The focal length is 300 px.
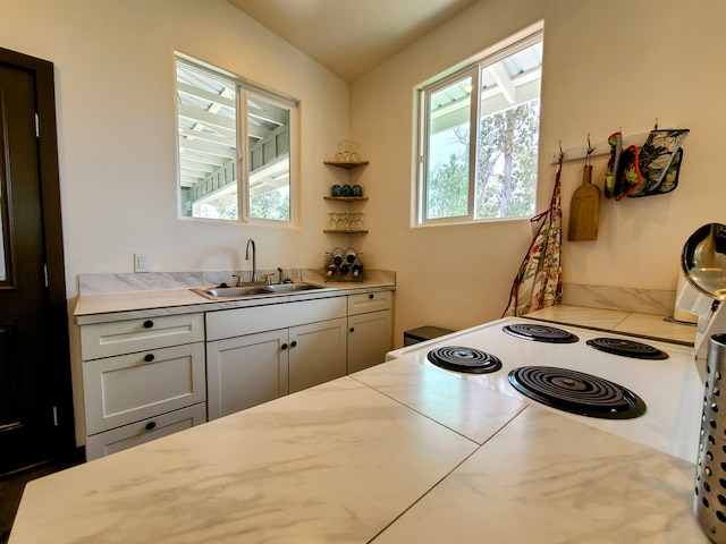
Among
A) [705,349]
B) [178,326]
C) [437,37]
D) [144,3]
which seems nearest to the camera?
[705,349]

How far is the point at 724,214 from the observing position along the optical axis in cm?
127

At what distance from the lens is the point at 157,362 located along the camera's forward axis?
1.45 metres

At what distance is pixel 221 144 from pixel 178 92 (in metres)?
0.40

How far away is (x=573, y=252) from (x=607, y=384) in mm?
1229

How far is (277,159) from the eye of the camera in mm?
2658

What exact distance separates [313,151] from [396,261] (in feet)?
4.24

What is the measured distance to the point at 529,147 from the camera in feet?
6.29

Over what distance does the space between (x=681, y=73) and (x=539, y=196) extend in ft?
2.40

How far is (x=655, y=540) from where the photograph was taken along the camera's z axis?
12.7 inches

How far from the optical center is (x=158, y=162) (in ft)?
6.43

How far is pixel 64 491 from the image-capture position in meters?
0.37

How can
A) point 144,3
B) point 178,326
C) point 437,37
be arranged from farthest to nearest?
point 437,37 > point 144,3 > point 178,326

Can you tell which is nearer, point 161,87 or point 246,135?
point 161,87

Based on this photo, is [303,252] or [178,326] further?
[303,252]

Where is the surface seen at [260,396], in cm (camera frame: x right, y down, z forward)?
(-63, 76, 183)

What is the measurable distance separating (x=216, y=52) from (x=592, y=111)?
2.45 metres

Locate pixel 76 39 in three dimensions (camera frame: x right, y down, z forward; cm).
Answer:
(-158, -129, 165)

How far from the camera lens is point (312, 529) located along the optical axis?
0.32 metres

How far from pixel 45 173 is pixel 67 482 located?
1.92 metres

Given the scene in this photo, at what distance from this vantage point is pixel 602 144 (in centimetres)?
155

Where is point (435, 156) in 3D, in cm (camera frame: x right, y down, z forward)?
(60, -96, 250)
